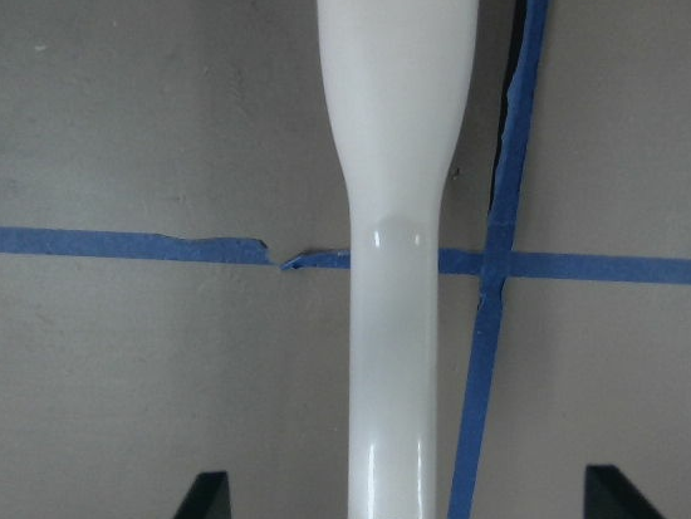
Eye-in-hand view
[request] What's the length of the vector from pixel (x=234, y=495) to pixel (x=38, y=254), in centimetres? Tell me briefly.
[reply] About 12.8 cm apart.
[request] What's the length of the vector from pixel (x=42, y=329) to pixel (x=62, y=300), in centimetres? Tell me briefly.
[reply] About 1.6 cm apart.
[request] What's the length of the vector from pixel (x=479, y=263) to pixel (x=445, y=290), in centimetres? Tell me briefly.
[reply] About 1.6 cm apart.
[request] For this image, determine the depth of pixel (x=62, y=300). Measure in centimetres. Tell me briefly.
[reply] Estimated at 22.1 cm.
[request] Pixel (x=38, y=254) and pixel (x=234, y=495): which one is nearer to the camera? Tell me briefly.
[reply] Looks like pixel (x=38, y=254).
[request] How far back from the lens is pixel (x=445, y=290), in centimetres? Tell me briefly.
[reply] Somewhere near 21.6 cm.
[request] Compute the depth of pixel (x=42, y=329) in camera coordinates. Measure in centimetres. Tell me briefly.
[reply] The camera is 22.6 cm from pixel (x=42, y=329).
